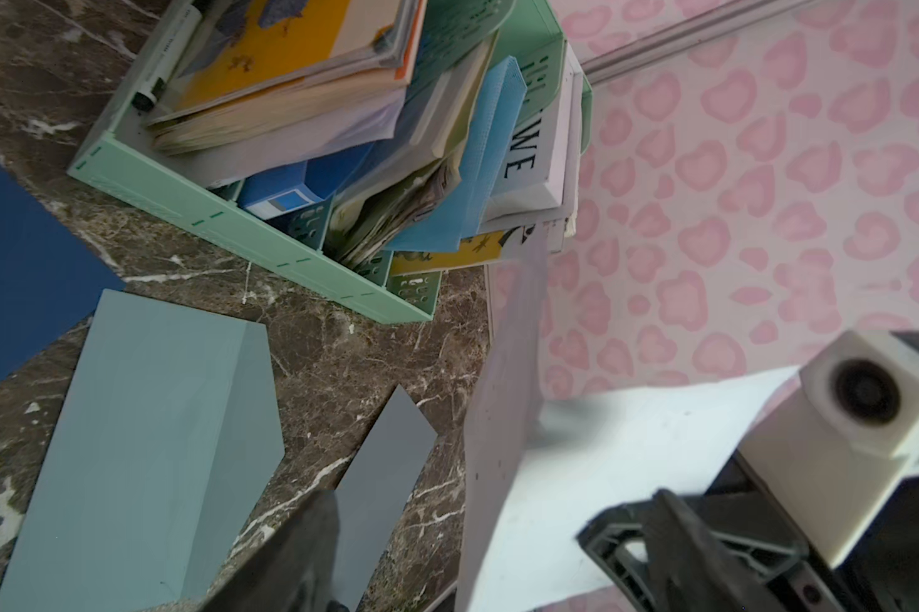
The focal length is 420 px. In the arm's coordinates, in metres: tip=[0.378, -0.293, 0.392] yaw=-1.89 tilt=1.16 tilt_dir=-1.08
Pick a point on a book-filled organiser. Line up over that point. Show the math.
Book-filled organiser: at (166, 184)
Going straight down, the gripper lands at: (33, 432)
Error right in the picture ≈ 0.020 m
Error up in the picture ≈ 0.162 m
Picture right, in the arm's axes = (cos(yaw), sin(yaw)) = (cos(-1.89), sin(-1.89)) = (-0.314, -0.949)
Picture up, in the arm's axes = (-sin(yaw), cos(yaw)) = (0.949, -0.314)
Move = error right × picture right + error up × picture up = 0.020 × (-0.314, -0.949) + 0.162 × (0.949, -0.314) = (0.147, -0.070) m
Goal = tip + move = (0.378, -0.293) + (0.147, -0.070) = (0.525, -0.363) m
Length of the move = √(0.147² + (-0.070)²) = 0.163 m
Lined up to begin with (within 0.02 m)? 0.163 ≥ 0.02, so no
